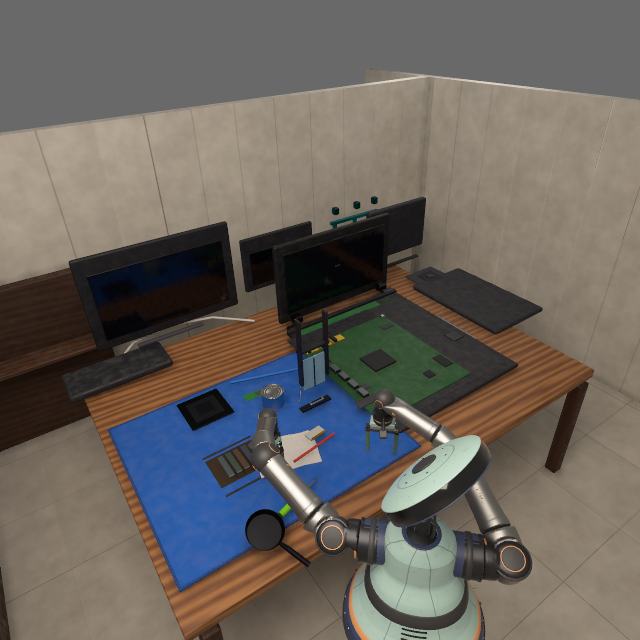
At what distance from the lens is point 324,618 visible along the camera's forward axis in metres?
2.342

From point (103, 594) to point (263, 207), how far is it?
263.8cm

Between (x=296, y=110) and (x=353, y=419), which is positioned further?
(x=296, y=110)

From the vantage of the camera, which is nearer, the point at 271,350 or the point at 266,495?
the point at 266,495

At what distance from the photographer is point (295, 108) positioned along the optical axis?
3.544 m

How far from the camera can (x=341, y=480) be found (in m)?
2.085

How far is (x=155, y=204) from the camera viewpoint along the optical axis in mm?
3275

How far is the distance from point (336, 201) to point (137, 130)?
5.477ft

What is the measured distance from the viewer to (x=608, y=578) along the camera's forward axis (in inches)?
96.87

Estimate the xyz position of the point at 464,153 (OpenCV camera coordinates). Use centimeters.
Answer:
(118.0, -135.9, 405.4)

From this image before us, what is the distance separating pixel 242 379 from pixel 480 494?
5.063 ft

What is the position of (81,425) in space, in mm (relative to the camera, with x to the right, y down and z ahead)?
(-1672, 740, 3480)

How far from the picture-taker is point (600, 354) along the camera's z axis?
3.629 metres

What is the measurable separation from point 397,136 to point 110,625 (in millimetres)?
3874

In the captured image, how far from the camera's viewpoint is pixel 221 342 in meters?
2.990

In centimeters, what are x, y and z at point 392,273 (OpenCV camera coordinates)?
(53.7, -34.4, 367.5)

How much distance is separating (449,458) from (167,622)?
6.435 ft

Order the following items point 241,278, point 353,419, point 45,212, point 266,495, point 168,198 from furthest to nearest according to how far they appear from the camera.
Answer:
point 241,278 > point 168,198 > point 45,212 > point 353,419 > point 266,495

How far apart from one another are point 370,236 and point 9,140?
2.099 metres

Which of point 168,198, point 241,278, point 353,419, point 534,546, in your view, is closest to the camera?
point 353,419

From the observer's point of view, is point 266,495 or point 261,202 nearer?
point 266,495

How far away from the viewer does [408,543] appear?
4.127 ft

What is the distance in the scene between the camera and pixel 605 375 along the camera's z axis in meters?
3.651
